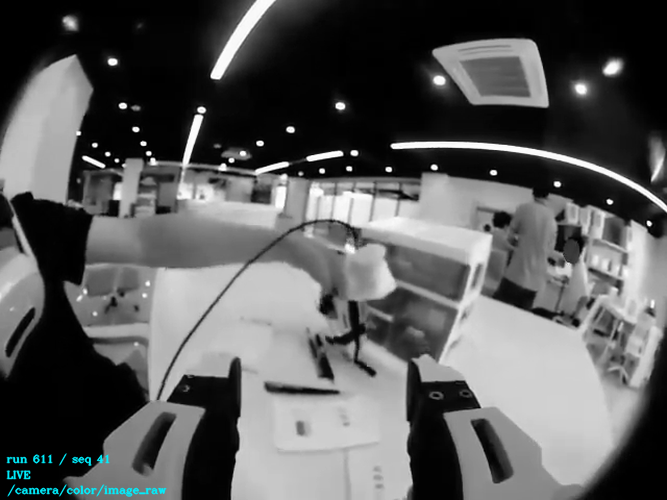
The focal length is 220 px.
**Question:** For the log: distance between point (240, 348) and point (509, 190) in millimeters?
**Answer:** 5338

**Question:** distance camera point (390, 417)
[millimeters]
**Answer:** 226

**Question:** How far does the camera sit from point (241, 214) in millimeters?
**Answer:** 790

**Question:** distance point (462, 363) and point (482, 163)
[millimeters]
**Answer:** 4766

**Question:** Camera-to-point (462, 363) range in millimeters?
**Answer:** 348

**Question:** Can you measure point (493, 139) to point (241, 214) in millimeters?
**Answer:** 3732

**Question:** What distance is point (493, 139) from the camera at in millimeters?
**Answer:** 2361

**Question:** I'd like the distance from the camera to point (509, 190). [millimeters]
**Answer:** 3411

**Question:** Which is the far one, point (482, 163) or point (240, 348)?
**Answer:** point (482, 163)

